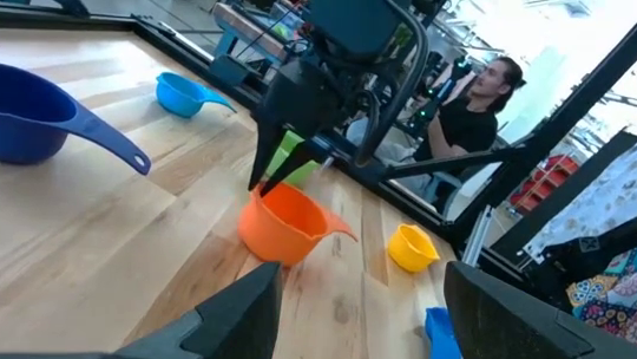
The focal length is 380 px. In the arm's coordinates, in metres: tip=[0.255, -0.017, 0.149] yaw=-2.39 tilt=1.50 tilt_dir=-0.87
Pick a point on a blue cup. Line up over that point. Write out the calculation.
Blue cup: at (5, 132)
Where the gripper would land: below the picture
Offset right in the picture: about -0.202 m
Offset up in the picture: about 0.170 m
Picture right, in the arm's axes = (cos(yaw), sin(yaw)) = (cos(-2.39), sin(-2.39)) = (-0.731, -0.683)
Picture up, in the arm's axes = (-sin(yaw), cos(yaw)) = (0.683, -0.731)
Move = offset right * picture right + offset up * picture up = -0.202 * (-0.731, -0.683) + 0.170 * (0.683, -0.731) = (0.264, 0.014) m
New position = tip + move = (0.255, -0.017) + (0.264, 0.014) = (0.519, -0.003) m
Distance to move = sqrt(0.264^2 + 0.014^2) = 0.264 m
Already lined up (within 0.02 m)? 0.264 >= 0.02, so no
